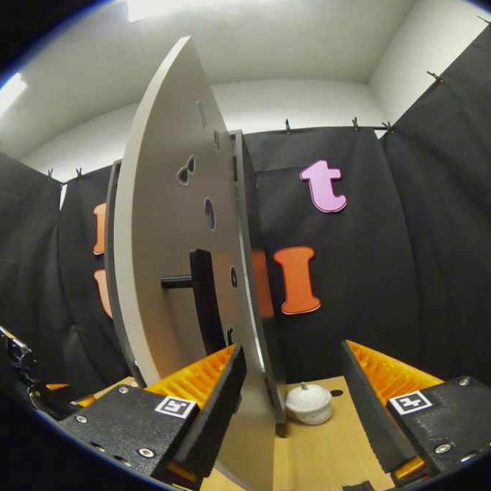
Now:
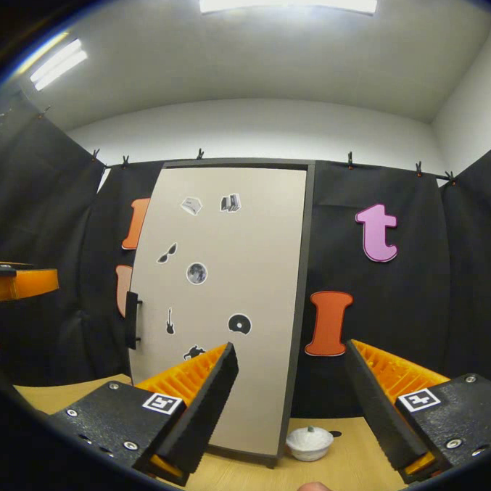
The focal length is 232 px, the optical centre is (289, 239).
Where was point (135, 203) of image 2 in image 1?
[96, 210]
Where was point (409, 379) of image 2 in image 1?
on the gripper
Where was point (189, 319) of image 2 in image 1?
hidden
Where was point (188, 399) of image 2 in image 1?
on the gripper
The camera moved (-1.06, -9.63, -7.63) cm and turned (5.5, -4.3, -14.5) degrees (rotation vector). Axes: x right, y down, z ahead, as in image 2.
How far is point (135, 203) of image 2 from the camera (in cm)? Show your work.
Match in image 1: (96, 210)
Lens distortion: too large to triangulate
Depth ≈ 96.5 cm
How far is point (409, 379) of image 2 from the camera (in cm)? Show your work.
Match in image 1: it moves with the camera, so can't triangulate
Depth ≈ 8.3 cm
